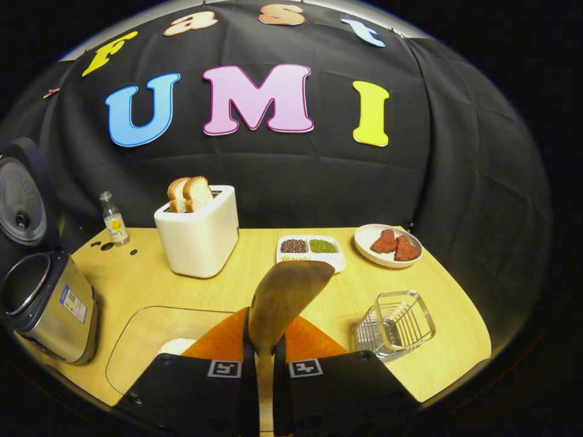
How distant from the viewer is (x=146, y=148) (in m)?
0.491

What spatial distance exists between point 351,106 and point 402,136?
0.274m

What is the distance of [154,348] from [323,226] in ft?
2.276

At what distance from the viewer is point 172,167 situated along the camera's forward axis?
54.9 cm

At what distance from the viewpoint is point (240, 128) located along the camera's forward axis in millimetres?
549

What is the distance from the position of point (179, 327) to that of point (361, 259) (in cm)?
42.0

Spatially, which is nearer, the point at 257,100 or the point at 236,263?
the point at 236,263

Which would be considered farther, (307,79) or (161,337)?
(307,79)

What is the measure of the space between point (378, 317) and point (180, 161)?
68.8cm

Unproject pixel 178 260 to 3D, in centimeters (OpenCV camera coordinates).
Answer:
(-22.9, 9.9, 34.6)

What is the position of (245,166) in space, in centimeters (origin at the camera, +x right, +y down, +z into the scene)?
(-14.7, -19.3, 60.5)

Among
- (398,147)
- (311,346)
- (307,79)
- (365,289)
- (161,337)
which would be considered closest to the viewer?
(311,346)

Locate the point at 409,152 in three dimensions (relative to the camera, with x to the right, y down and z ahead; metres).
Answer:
(0.530, -0.328, 0.701)

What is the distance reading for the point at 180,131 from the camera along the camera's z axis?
503 millimetres

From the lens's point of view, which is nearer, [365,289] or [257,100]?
[365,289]

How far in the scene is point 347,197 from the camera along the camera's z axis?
725mm

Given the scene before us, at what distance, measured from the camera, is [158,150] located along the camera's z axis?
20.02 inches

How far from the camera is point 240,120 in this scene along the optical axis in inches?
21.17

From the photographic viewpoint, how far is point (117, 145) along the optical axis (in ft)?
1.453

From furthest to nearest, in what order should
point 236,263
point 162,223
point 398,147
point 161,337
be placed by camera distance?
point 398,147, point 236,263, point 162,223, point 161,337

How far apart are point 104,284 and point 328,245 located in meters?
0.605

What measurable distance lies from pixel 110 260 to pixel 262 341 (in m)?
0.592

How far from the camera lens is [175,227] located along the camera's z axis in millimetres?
308
